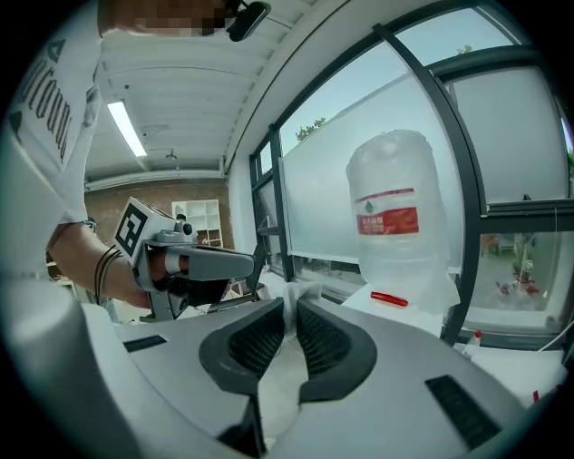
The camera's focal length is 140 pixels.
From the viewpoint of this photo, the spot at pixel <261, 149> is 91.1 in away.
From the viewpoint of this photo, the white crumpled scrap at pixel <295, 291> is 4.3 in away.
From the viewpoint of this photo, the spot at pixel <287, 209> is 69.8 in away.
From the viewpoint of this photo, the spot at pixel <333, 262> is 51.8 in away.
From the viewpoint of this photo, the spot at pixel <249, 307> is 3.5 in away.
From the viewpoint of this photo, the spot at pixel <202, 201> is 112.3 in away.
